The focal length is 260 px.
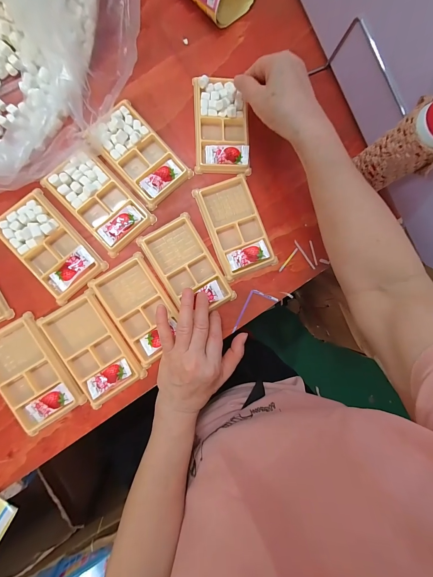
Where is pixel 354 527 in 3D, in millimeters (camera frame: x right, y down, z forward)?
(87, 152, 169)

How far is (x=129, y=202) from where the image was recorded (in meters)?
0.349

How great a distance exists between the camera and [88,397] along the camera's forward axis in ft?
1.111

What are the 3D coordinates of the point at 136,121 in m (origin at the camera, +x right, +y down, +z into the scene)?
(-0.109, -0.229, 0.350)

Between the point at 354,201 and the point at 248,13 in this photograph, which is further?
the point at 248,13

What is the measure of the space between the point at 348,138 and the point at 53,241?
1.518 feet

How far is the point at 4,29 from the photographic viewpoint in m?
0.317

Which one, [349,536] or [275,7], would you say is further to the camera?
[275,7]

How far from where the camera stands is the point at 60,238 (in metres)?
0.349

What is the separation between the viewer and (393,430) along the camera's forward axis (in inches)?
7.60

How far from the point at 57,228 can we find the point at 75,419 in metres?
0.252

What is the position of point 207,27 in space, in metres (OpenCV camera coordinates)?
(-0.013, -0.384, 0.374)

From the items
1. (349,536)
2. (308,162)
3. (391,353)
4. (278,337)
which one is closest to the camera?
(349,536)

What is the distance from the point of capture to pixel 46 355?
328mm

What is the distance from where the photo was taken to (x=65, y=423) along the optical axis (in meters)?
0.341

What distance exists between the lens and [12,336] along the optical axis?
340mm

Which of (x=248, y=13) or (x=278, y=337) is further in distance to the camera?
(x=278, y=337)

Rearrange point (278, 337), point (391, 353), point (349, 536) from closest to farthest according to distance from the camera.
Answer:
point (349, 536) < point (391, 353) < point (278, 337)

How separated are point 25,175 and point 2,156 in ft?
0.099

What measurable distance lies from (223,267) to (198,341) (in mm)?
112

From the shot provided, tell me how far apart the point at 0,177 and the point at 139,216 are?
16.5 centimetres

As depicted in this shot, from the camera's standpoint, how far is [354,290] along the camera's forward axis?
1.020 ft

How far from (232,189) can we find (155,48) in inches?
8.85
